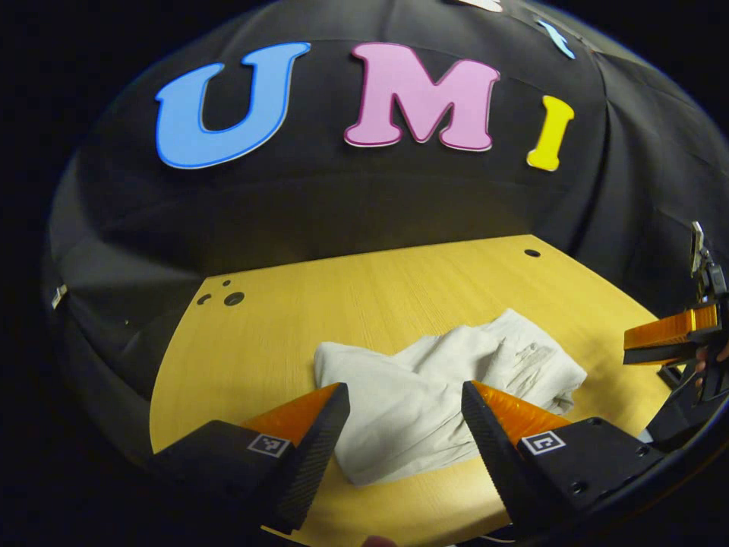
Q1. Next: the wooden table seen at (389, 288) or the spot at (261, 126), which is closer to the camera?
A1. spot at (261, 126)

Q2. Under 60 centimetres from the camera, the spot at (469, 351)? Yes or no?
A2. yes

Q3. Please identify which of the spot at (285, 131) and the spot at (522, 431) is nearest the camera.
A3. spot at (522, 431)

Q4. What distance is the spot at (427, 416) from the camera at, in cm?
A4. 20.3

Q5. how far away is the spot at (488, 203) from the camera in this shot
In cm, please.
A5. 54.2

Q6. i need the depth for the spot at (487, 241)
In cm, please.
A6. 68.1

Q7. Now find how far the wooden table seen at (389, 288) is from the spot at (487, 241). In cm, please.
A7. 38.7

